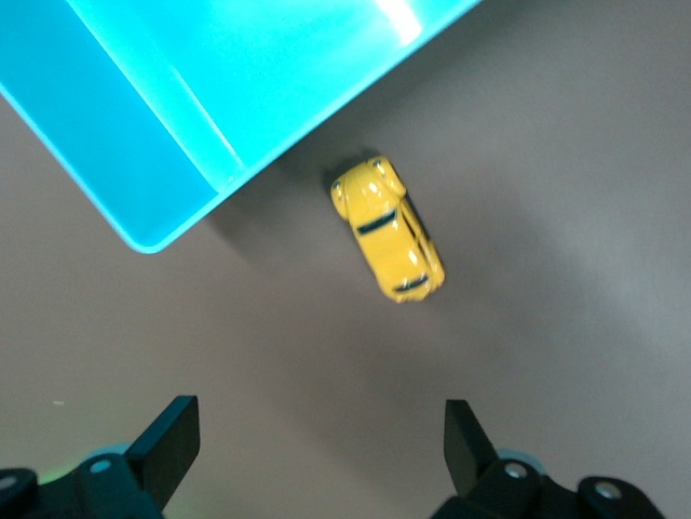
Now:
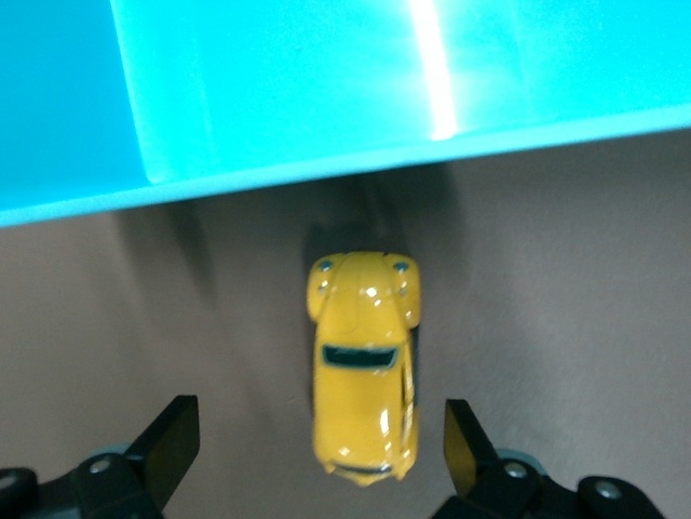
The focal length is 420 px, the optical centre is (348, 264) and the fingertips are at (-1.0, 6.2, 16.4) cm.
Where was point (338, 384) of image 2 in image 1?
[374, 243]
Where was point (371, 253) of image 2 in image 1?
[358, 165]
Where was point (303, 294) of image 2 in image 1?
[334, 208]
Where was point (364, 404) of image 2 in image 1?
[393, 248]
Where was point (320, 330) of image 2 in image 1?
[351, 221]
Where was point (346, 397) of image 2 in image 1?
[381, 248]
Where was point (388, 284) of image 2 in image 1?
[374, 177]
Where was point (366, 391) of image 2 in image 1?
[391, 240]
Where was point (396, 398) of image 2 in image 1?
[410, 237]
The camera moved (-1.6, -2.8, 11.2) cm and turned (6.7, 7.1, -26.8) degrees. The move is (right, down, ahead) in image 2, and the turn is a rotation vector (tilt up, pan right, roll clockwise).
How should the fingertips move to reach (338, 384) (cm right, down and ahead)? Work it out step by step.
Same point in image 1: (374, 243)
Lens distortion: small
With the camera's turn undone = (374, 243) rotated by (-6.7, -7.1, 26.8) degrees = (319, 292)
Disparity in y = 292 - 384 = -92 px
Pixels from centre = 292 - 264 = 28 px
Depth = (focal length · move down - pixels from centre · move ahead) / disparity = (420 · (-2.8) - 28 · 11.2) / (-92) = (-1176 - 313.6) / (-92) = -1489.6 / (-92) = 16.2 cm
Right of the camera = (x - centre x) · depth / focal length = (338 - 348) · 16.2 / 420 = -0.4 cm
Down from the camera = (y - centre y) · depth / focal length = (384 - 264) · 16.2 / 420 = 4.6 cm
Offset = (right, down, depth) - fingertips = (-0.4, 4.6, 16.2) - (-1.0, 6.2, 16.4) = (0.6, -1.6, -0.2) cm
Would closing now pinch that exact spot? maybe
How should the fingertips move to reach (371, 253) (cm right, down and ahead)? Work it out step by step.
Same point in image 1: (358, 165)
Lens distortion: small
With the camera's turn undone = (358, 165) rotated by (-6.7, -7.1, 26.8) degrees = (340, 217)
Disparity in y = 217 - 253 = -36 px
Pixels from centre = 217 - 264 = -47 px
Depth = (focal length · move down - pixels from centre · move ahead) / disparity = (420 · (-2.8) - (-47) · 11.2) / (-36) = (-1176 - (-526.4)) / (-36) = -649.6 / (-36) = 18.0 cm
Right of the camera = (x - centre x) · depth / focal length = (371 - 348) · 18.0 / 420 = 1.0 cm
Down from the camera = (y - centre y) · depth / focal length = (253 - 264) · 18.0 / 420 = -0.5 cm
Offset = (right, down, depth) - fingertips = (1.0, -0.5, 18.0) - (-1.0, 6.2, 16.4) = (2.0, -6.7, 1.6) cm
Would closing now pinch that exact spot? no
